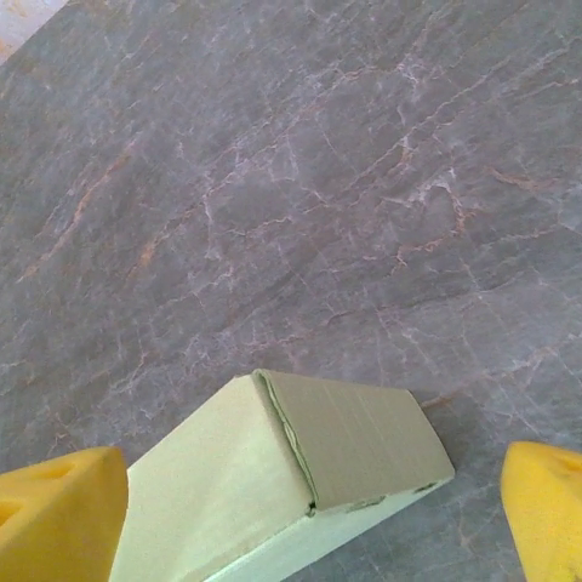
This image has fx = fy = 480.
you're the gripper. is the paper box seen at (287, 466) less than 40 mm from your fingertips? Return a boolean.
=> True
